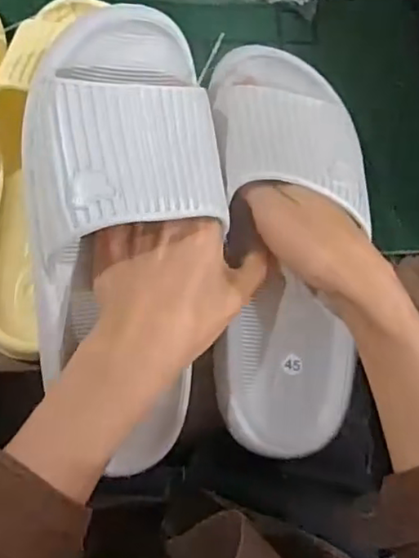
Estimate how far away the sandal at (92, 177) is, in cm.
35.0
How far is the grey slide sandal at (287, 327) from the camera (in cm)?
38.9
